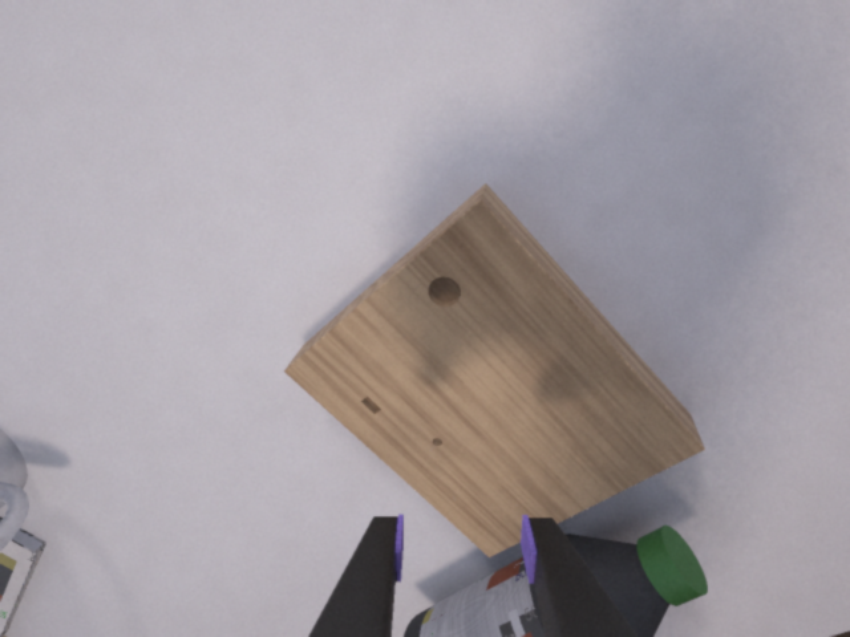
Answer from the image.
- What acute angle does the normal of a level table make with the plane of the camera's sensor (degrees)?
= 61
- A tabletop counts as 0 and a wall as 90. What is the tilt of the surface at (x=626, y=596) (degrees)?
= 46
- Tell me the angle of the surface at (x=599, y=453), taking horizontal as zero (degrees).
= 0
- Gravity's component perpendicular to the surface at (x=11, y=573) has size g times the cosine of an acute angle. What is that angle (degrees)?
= 0
